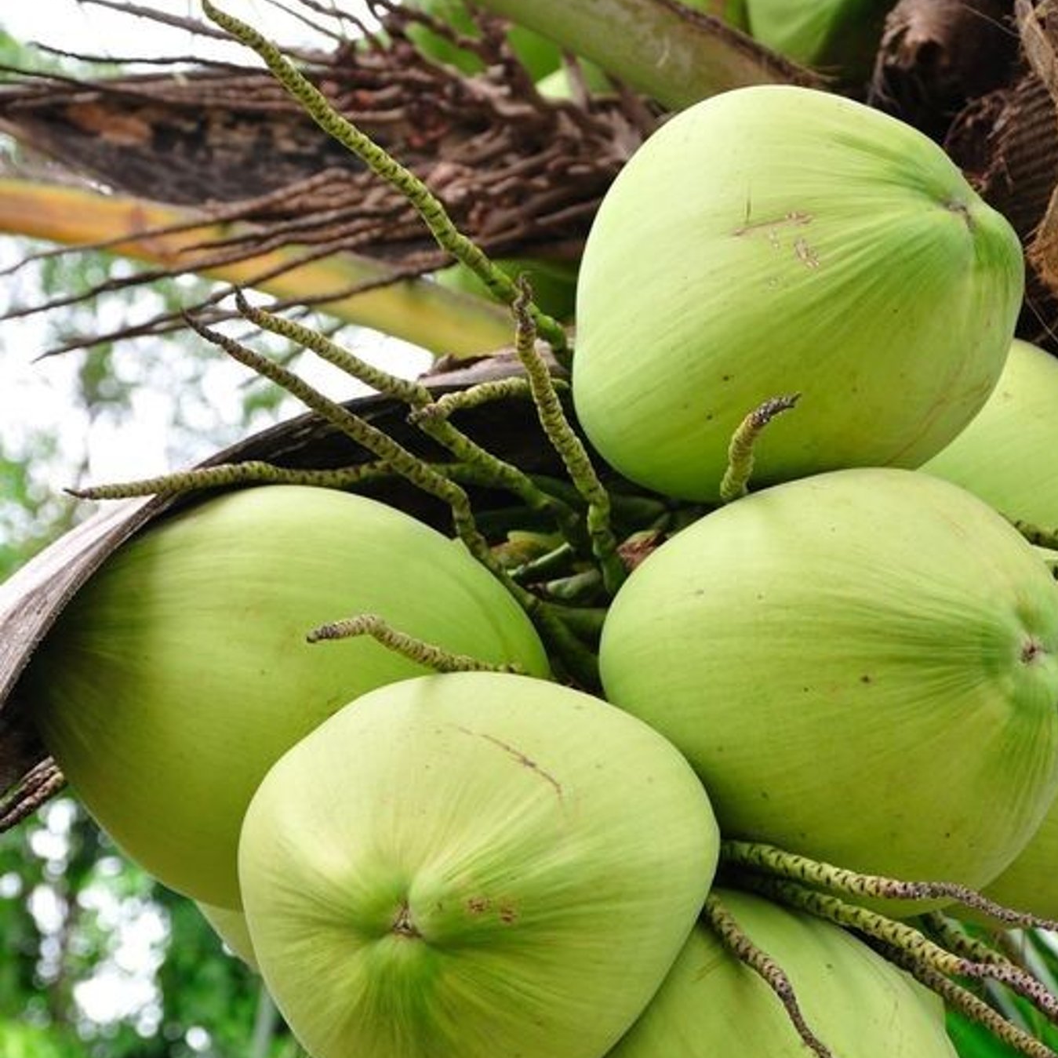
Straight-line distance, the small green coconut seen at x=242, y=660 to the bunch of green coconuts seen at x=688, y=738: 18 centimetres.
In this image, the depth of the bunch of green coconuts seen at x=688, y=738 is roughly 131 centimetres.
